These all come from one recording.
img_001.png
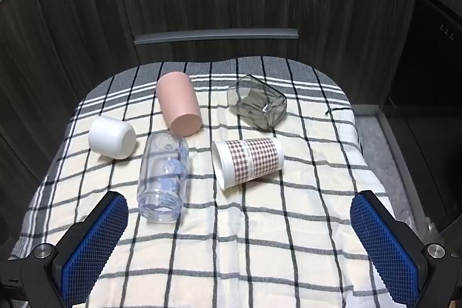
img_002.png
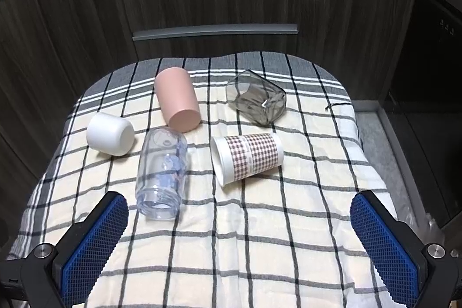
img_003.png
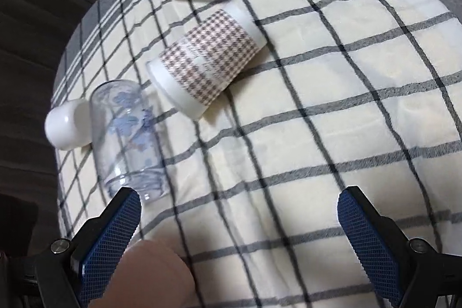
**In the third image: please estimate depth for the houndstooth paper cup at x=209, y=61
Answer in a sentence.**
From the look of it, the houndstooth paper cup at x=209, y=61 is 8.1 in from the camera.

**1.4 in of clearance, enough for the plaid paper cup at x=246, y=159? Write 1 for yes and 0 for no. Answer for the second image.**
0

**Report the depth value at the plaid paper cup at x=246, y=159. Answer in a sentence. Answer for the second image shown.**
In camera coordinates, the plaid paper cup at x=246, y=159 has a depth of 13.8 in.

